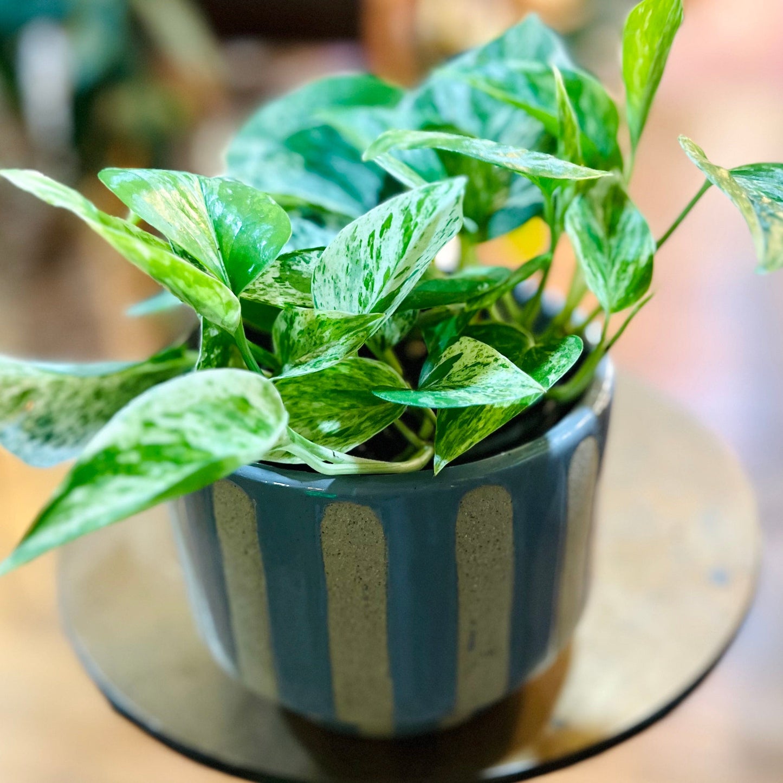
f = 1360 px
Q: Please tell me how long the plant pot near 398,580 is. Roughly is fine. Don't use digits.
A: Fifteen centimetres.
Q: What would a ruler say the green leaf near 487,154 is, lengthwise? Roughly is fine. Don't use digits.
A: Eight centimetres.
